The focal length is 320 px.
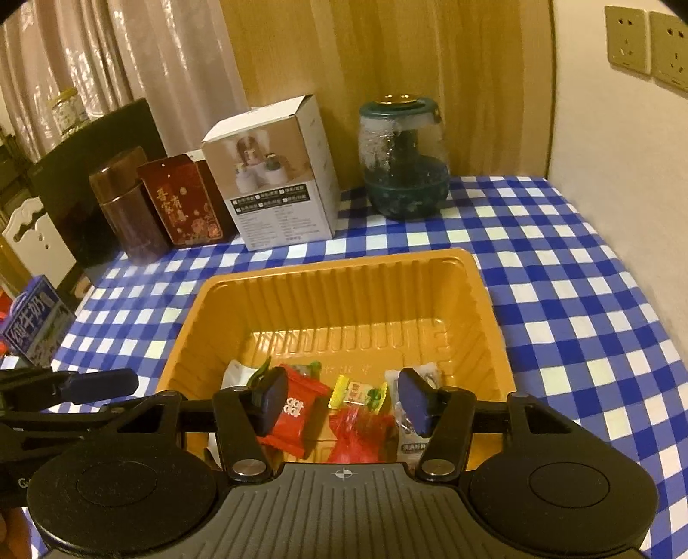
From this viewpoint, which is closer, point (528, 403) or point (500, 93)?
point (528, 403)

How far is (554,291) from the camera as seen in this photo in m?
0.304

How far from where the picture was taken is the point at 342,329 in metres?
0.326

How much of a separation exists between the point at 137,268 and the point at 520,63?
73.8cm

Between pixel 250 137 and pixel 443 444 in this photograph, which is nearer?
pixel 443 444

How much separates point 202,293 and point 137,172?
0.877 ft

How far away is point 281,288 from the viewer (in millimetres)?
312

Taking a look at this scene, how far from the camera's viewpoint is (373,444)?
0.206 m

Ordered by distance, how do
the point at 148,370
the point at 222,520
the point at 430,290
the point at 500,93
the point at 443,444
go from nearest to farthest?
the point at 222,520 < the point at 443,444 < the point at 430,290 < the point at 148,370 < the point at 500,93

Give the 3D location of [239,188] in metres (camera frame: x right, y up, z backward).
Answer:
(-0.137, 0.142, -0.390)

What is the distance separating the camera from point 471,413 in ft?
0.258

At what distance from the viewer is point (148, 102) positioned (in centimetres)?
107.4

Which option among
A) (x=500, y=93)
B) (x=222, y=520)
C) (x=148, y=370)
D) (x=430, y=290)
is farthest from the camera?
(x=500, y=93)

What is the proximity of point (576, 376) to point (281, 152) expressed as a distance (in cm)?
39.6

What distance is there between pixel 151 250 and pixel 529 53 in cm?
71.3

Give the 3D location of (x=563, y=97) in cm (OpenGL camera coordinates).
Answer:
(35.6, 32.3, -35.2)

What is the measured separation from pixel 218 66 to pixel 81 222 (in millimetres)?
862

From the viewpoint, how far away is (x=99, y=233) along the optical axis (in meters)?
0.686

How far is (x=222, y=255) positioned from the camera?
18.50 inches

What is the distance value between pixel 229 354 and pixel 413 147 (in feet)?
1.049

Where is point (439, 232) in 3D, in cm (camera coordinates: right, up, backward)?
(12.7, 8.6, -41.2)

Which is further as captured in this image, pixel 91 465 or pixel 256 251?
pixel 256 251

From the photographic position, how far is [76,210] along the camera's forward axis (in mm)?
627
